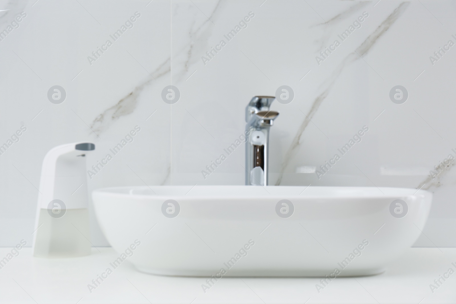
I'd like to know how much farther the chrome faucet at pixel (258, 139) is than the white vessel sink at pixel (261, 228) from where the camera is. [inches] 10.0 in
Camera-wise, point (155, 226) or point (450, 70), which is closer? Point (155, 226)
For this image, determine the depth of the sink rim at pixel (263, 192). [inches] 34.7 in
